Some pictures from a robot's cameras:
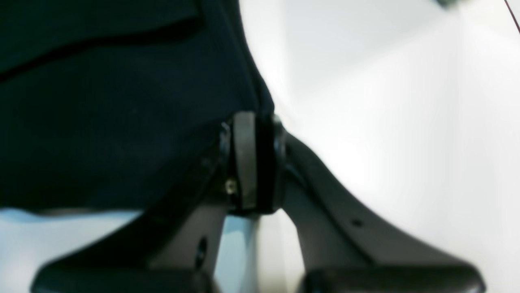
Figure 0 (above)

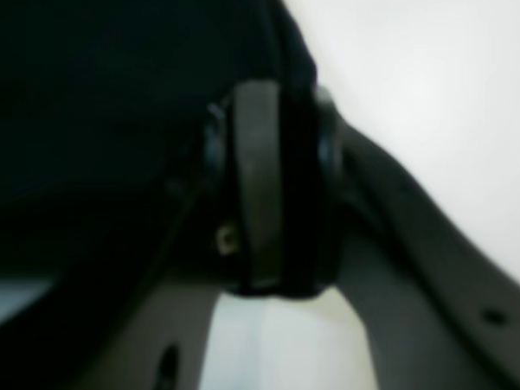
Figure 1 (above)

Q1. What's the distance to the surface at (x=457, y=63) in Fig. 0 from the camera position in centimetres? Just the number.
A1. 16.9

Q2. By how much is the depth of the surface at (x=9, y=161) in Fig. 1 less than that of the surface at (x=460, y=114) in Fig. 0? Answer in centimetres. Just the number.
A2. 3.3

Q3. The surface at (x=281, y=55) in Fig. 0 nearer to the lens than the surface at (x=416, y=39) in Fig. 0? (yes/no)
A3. yes

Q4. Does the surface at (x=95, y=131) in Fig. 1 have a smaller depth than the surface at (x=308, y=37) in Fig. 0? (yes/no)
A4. yes

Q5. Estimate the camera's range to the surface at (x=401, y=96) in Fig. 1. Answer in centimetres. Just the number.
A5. 16.6

